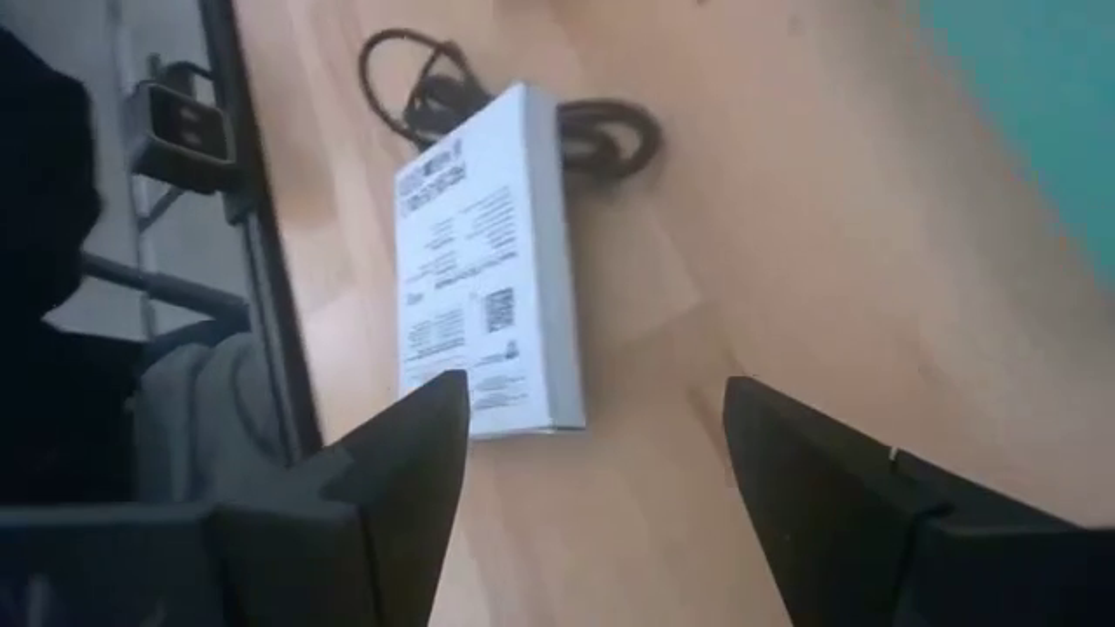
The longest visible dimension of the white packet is 0.113 m.
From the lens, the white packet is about 0.194 m away.
